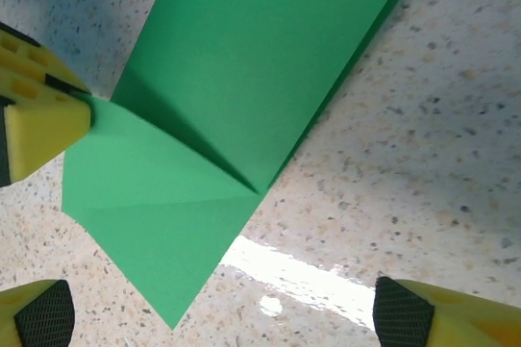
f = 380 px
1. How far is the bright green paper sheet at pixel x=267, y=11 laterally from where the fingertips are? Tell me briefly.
Looks like 17 millimeters to the right.
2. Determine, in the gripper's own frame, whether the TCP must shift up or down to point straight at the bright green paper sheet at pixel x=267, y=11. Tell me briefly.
Shift up.
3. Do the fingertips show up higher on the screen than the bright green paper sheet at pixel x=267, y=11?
No.
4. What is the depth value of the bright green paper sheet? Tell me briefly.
I'd say 144 millimeters.
